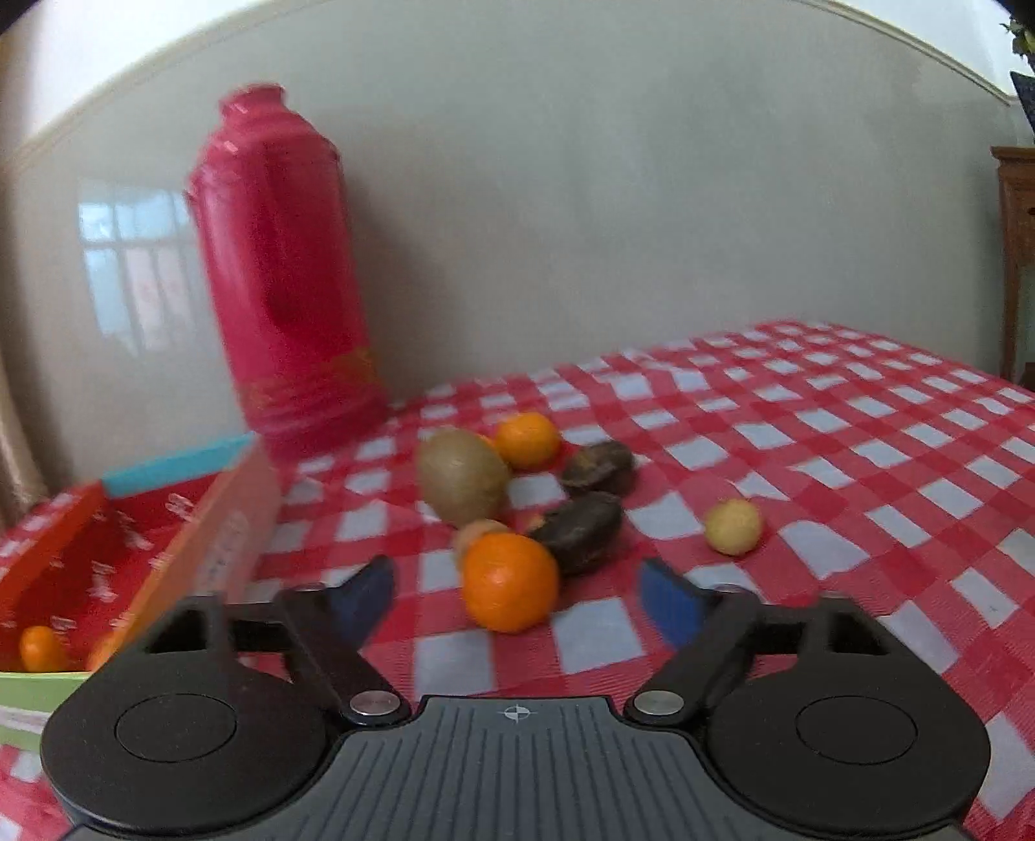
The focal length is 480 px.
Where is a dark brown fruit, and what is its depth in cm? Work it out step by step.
Position in the image: (579, 531)
Opposite edges: (563, 503), (605, 557)
Size in the image = √((605 - 563)² + (557 - 503)²) = 68 px
Physical size ≈ 3.0 cm
Depth = focal length × physical size / size in the image = 480 × 3.0 / 68 = 21.2 cm
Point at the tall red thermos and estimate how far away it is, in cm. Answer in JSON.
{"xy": [285, 272], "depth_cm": 34.0}
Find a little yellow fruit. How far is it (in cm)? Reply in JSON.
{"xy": [733, 526], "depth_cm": 19.2}
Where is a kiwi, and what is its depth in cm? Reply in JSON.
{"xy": [461, 476], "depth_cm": 24.1}
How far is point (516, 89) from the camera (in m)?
0.44
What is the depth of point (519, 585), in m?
0.17
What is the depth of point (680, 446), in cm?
30.8
